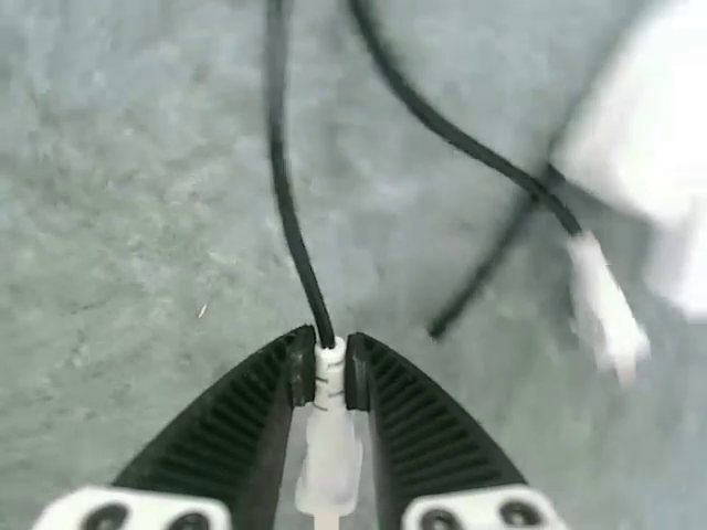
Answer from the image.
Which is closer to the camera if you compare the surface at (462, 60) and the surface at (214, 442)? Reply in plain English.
I'd say the surface at (214, 442).
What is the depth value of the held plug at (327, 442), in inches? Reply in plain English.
Roughly 5.2 in.
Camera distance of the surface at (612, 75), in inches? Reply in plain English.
4.6 in or so.
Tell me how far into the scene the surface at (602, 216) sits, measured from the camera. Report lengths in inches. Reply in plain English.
About 6.0 in.
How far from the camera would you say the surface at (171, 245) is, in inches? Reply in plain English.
Around 5.3 in.
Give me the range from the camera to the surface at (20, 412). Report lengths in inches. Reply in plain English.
Approximately 5.8 in.
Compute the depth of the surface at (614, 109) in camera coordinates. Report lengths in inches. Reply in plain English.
About 4.5 in.
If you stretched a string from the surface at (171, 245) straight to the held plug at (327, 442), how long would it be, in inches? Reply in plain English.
~2.6 in
